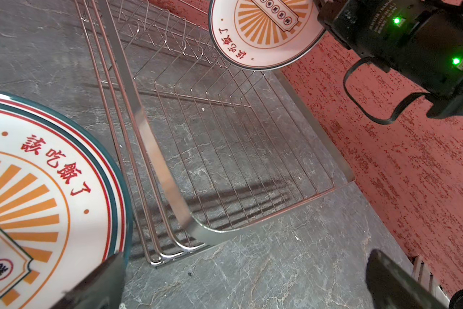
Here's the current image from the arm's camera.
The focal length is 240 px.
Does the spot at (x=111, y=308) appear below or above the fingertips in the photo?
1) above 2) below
2) below

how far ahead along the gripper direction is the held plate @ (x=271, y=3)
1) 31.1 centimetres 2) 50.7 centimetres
1) 31.1 centimetres

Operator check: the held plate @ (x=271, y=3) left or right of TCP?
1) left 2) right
2) right

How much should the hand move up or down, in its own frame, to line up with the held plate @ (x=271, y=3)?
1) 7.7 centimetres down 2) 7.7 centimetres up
2) 7.7 centimetres up

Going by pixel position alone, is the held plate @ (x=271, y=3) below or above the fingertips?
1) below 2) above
2) above

